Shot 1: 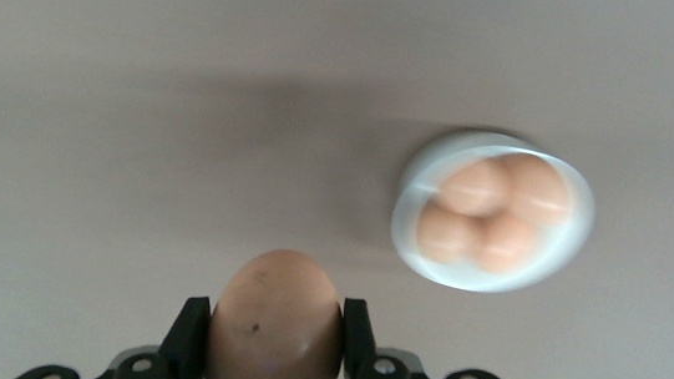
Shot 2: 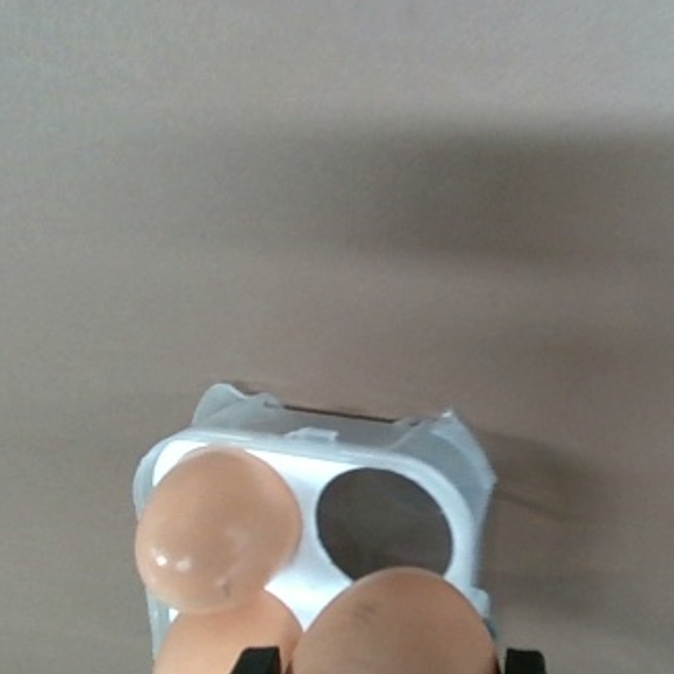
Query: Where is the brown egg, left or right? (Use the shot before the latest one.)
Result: right
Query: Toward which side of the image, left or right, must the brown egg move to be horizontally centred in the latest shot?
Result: right
